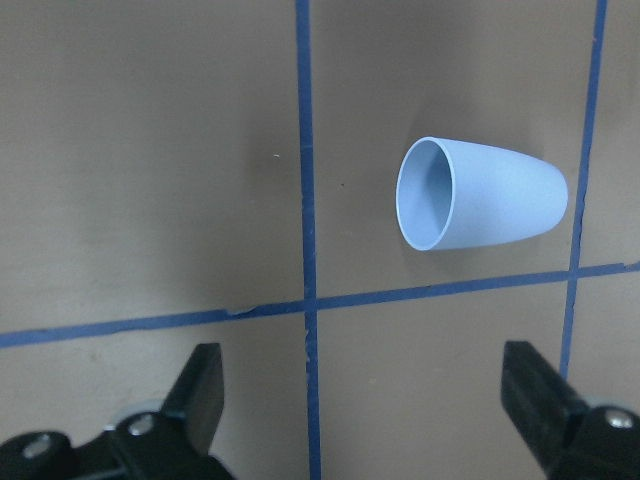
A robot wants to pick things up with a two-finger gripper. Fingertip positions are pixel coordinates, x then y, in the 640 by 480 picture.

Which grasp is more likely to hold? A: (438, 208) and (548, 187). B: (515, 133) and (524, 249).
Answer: B

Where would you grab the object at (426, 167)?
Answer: [[486, 256], [502, 134]]

